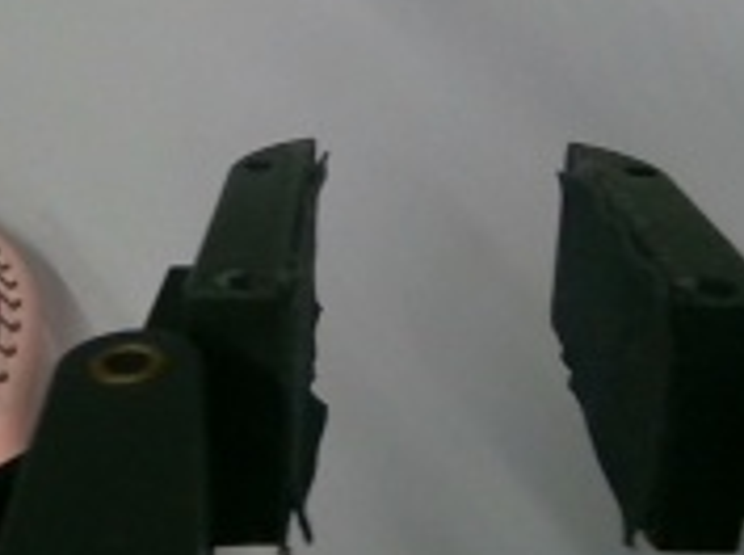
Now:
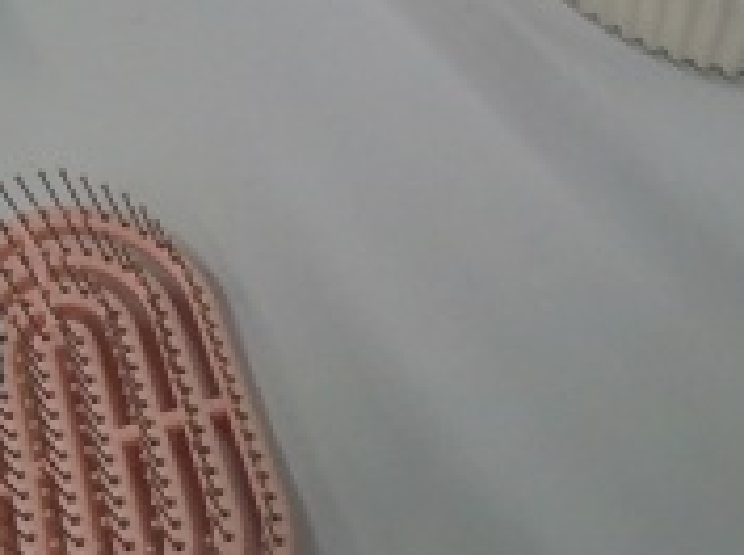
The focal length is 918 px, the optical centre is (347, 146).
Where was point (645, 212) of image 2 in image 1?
[465, 19]
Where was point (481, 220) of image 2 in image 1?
[280, 41]
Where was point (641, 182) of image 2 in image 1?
out of view
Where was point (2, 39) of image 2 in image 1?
out of view
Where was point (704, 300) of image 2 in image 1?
[525, 112]
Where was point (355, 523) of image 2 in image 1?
hidden
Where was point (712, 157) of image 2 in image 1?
out of view
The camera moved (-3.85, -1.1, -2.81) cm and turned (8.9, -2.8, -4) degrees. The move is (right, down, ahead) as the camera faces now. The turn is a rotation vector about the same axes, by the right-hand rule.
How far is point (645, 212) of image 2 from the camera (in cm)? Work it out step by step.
Match in image 1: (465, 19)
Lens distortion: small
Without the rotation = (465, 19) rotated by (-8.9, 2.8, 4) degrees = (513, 172)
Shift in x = 513 − 645 = -132 px
Pixels from centre = 513 − 347 = 166 px
Depth = (focal length × move right − pixels from centre × move ahead) ÷ shift = (918 × (-3.85) − 166 × (-2.81)) ÷ (-132) = (-3534.3 − (-466.46)) ÷ (-132) = -3067.84 ÷ (-132) = 23.2 cm
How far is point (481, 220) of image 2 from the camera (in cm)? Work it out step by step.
Match in image 1: (280, 41)
Lens distortion: small
Without the rotation = (280, 41) rotated by (-8.9, 2.8, 4) degrees = (328, 181)
Shift in x = 328 − 481 = -153 px
Pixels from centre = 328 − 347 = -19 px
Depth = (focal length × move right − pixels from centre × move ahead) ÷ shift = (918 × (-3.85) − (-19) × (-2.81)) ÷ (-153) = (-3534.3 − 53.39) ÷ (-153) = -3587.69 ÷ (-153) = 23.4 cm
